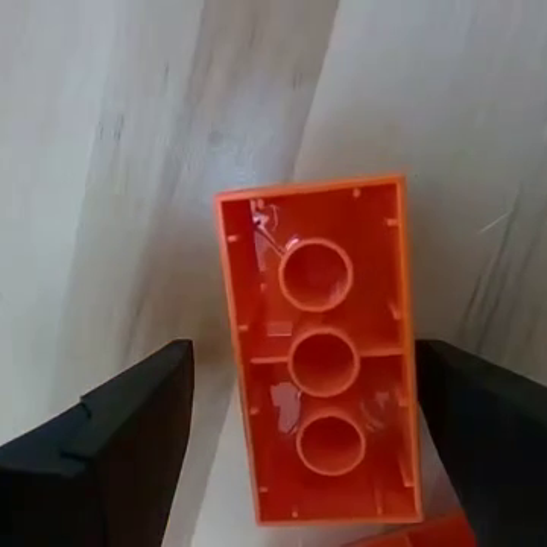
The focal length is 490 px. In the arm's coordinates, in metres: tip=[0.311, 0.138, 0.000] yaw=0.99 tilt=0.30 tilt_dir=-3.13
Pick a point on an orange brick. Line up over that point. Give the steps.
Orange brick: at (324, 353)
Spot straight below the gripper: (305, 364)
Gap right in the picture ≈ 0.004 m
Gap up in the picture ≈ 0.008 m
Picture right, in the arm's axes = (cos(yaw), sin(yaw)) = (cos(0.99), sin(0.99)) = (0.549, 0.836)
Picture up, in the arm's axes = (-sin(yaw), cos(yaw)) = (-0.836, 0.549)
Move = gap right * picture right + gap up * picture up = 0.004 * (0.549, 0.836) + 0.008 * (-0.836, 0.549) = (-0.004, 0.008) m
Goal = tip + move = (0.311, 0.138) + (-0.004, 0.008) = (0.307, 0.146) m
Distance to move = sqrt((-0.004)^2 + 0.008^2) = 0.009 m
Lined up to begin with (within 0.02 m)? 0.009 < 0.02, so yes
